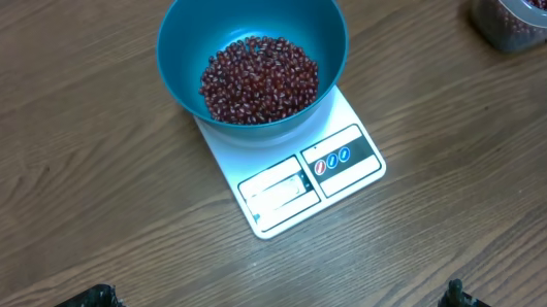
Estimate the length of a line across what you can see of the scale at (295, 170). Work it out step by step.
Physical size ≈ 15.1 cm
Edge pixels: (227, 180), (355, 114)
Apparent size = √((355 − 227)² + (180 − 114)²) = 144 px
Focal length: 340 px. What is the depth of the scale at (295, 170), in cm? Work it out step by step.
Distance = focal length × physical size ÷ apparent size = 340 × 15.1 ÷ 144 = 35.7 cm
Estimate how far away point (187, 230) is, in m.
0.352
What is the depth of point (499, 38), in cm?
37.5
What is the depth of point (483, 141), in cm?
36.8
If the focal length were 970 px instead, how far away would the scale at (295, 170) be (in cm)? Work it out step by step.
Distance = focal length × physical size ÷ apparent size = 970 × 15.1 ÷ 144 = 101.7 cm
